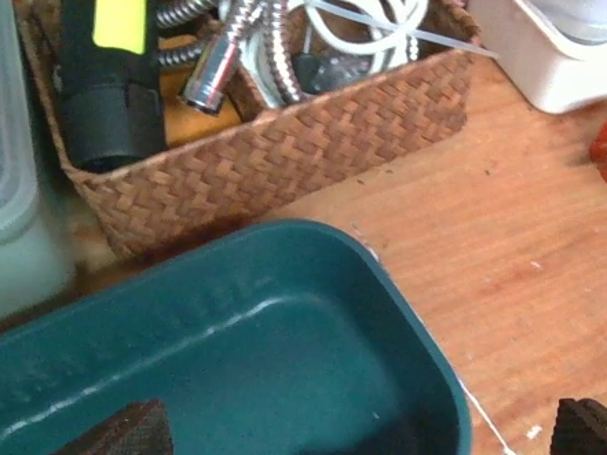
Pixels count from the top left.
How far is point (x=91, y=228) from where the picture was taken (centimeters)? -> Somewhere near 36.4 centimeters.
How far apart are point (x=589, y=281) and point (x=203, y=413) in real space, point to point (centimeters)? -> About 25.6 centimeters apart.
Please tell me whether point (x=591, y=253) or point (x=203, y=413) is farther from the camera. -> Point (x=591, y=253) is the more distant one.
